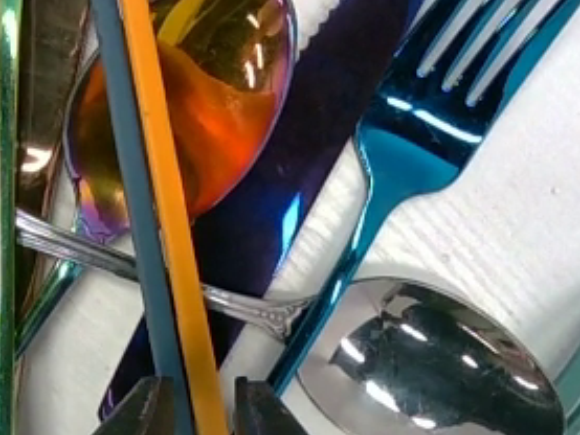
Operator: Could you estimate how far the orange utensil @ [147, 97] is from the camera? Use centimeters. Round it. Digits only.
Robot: 14
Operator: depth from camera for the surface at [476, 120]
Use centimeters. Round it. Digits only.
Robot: 16
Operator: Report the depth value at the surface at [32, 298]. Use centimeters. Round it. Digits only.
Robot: 15
